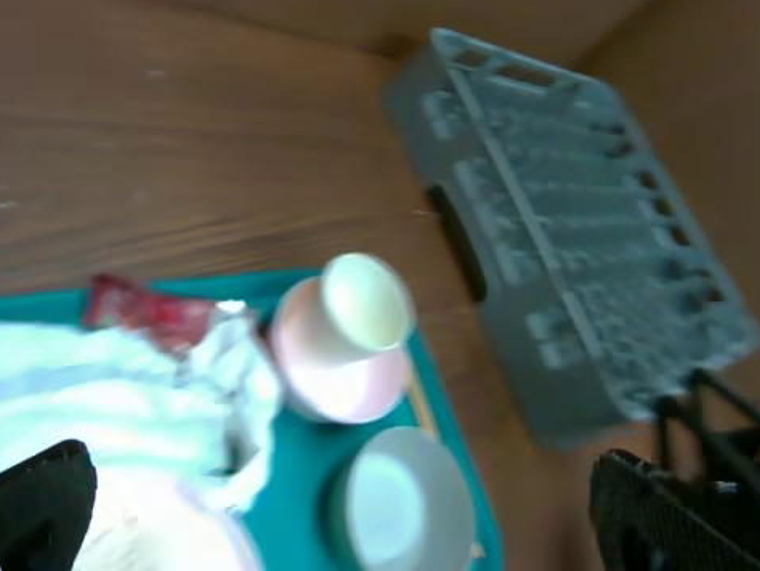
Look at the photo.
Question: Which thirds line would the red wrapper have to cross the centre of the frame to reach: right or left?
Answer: right

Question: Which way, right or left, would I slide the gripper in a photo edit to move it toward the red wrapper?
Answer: left

